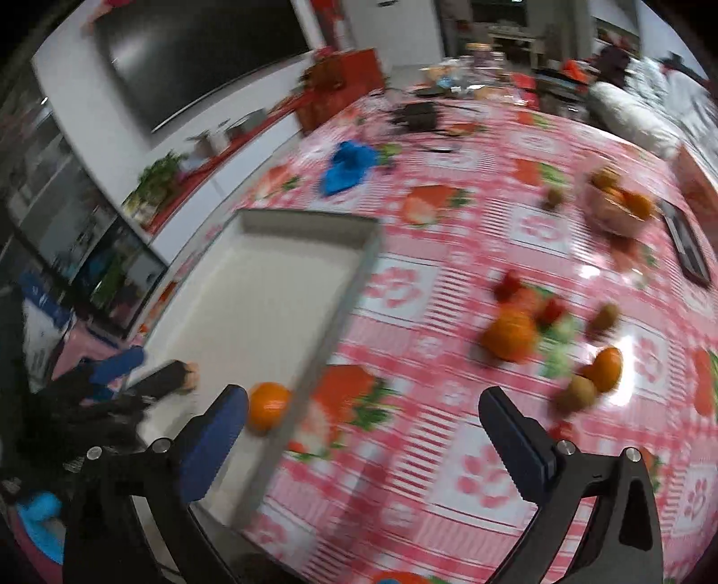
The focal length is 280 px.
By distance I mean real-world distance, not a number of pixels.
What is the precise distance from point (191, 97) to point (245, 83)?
0.606 meters

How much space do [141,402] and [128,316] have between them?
4.961 feet

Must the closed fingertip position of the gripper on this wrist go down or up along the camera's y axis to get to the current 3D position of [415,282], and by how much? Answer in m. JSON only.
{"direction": "up", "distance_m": 0.058}

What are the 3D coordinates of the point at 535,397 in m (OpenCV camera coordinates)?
(0.123, 0.064, 0.161)

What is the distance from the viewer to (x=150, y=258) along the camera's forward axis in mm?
1155

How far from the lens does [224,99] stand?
4.608 ft

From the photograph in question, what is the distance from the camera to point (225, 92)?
4.548 feet

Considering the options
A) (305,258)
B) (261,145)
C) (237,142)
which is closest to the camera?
(305,258)

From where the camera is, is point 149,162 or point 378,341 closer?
point 378,341

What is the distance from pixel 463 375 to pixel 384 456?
3.12 inches

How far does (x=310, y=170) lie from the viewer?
1.323 ft

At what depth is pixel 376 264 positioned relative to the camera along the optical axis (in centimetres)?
25.1

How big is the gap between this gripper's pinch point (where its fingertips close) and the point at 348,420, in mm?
74

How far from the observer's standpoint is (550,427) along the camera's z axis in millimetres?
146

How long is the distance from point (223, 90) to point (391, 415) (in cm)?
226.1

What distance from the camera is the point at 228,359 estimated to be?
23.6 centimetres

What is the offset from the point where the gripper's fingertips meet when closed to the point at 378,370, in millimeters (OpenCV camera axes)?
(11, 11, 74)

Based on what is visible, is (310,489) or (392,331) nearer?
(310,489)

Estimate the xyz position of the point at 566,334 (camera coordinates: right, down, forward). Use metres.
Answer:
(0.164, 0.022, 0.177)

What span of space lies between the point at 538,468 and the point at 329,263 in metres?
0.246

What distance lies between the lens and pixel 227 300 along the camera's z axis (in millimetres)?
279

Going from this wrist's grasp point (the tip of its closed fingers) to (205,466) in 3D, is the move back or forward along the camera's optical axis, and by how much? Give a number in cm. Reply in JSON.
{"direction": "back", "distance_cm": 6.2}

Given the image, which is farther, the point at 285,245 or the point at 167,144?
the point at 167,144

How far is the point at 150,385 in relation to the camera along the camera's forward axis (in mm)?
113

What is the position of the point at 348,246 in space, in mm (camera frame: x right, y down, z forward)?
(-13, -61, 277)

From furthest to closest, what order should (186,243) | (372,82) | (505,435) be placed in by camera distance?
(372,82), (186,243), (505,435)

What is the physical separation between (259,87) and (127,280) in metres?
1.790
